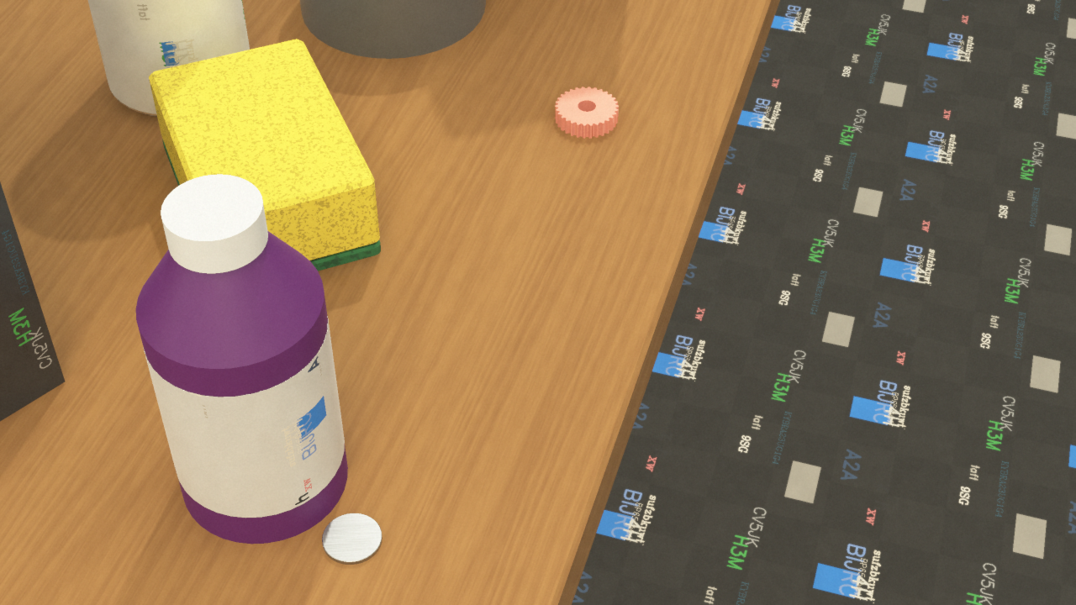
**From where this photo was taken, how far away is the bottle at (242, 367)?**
The bottle at (242, 367) has a depth from the camera of 45.7 centimeters.

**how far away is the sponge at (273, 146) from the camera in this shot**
In camera coordinates, the sponge at (273, 146) has a depth of 60.7 centimeters.

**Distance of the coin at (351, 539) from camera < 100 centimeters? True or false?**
true

